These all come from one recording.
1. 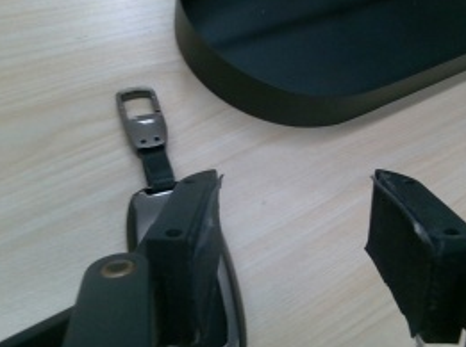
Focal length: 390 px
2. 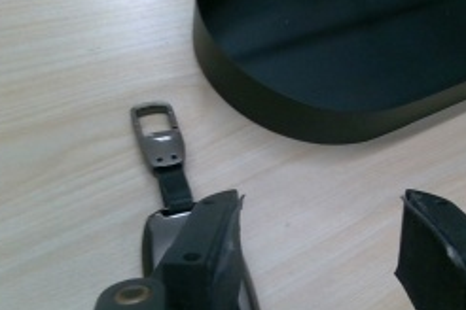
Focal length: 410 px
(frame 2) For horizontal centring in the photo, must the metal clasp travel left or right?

right

